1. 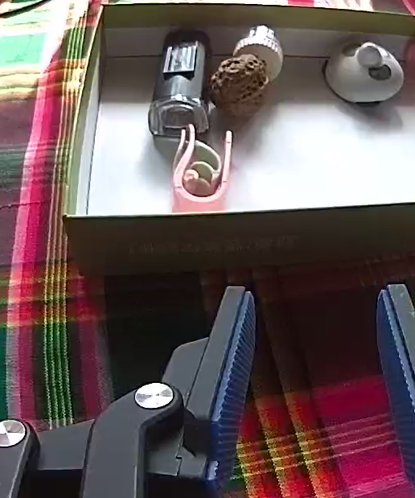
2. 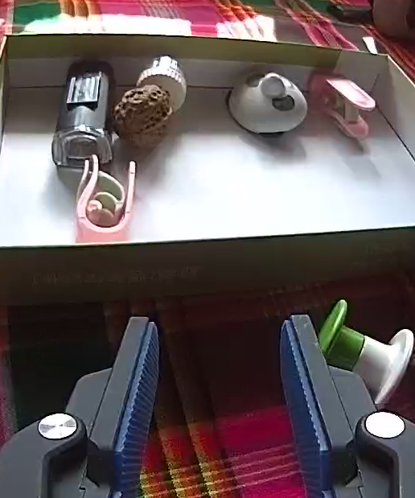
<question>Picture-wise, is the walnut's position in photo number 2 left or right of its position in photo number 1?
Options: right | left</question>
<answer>left</answer>
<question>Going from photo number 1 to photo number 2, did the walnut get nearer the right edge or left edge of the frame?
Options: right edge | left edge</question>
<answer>left edge</answer>
